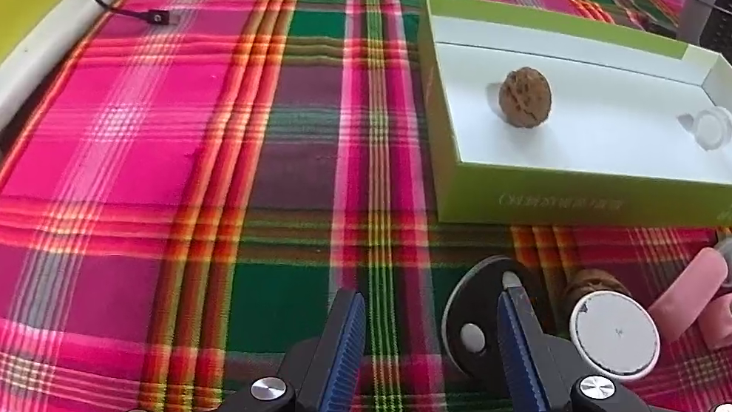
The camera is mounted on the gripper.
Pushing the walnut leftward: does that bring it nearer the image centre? Yes.
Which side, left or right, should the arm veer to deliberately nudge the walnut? Right.
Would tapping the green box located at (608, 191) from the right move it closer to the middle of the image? Yes.
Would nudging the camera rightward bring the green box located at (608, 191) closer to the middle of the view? Yes.
